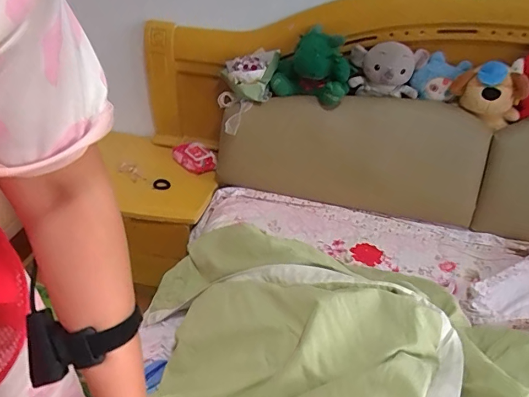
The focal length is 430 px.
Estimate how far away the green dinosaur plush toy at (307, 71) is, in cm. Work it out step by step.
Edge pixels: (319, 25), (284, 96)
True size: about 22.2 cm
Apparent size = sqrt((319 - 284)^2 + (96 - 25)^2) = 79 px
Depth = focal length * true size / apparent size = 430 * 22.2 / 79 = 120.8 cm
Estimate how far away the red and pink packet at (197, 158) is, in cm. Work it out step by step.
Edge pixels: (177, 145), (214, 170)
True size: about 15.2 cm
Apparent size = sqrt((214 - 177)^2 + (170 - 145)^2) = 45 px
Depth = focal length * true size / apparent size = 430 * 15.2 / 45 = 145.2 cm
